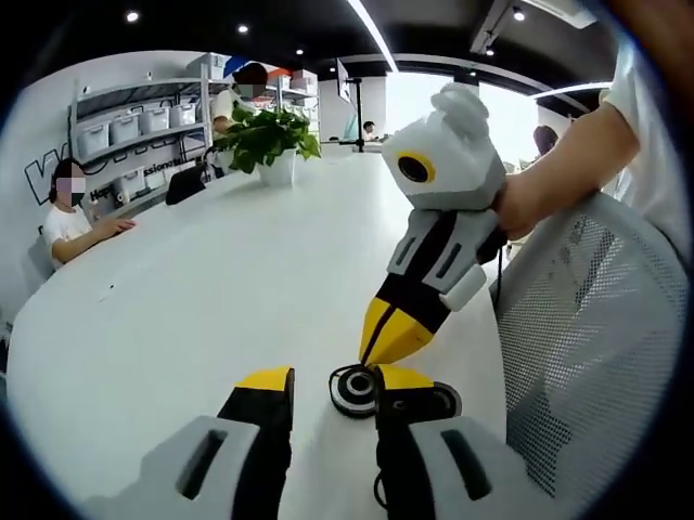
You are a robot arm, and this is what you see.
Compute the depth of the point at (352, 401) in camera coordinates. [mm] 140 millimeters
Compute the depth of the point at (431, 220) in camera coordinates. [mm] 170 millimeters
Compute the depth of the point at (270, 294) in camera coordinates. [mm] 269 millimeters
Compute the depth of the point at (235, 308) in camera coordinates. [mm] 246 millimeters
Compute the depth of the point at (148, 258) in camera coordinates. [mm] 364 millimeters
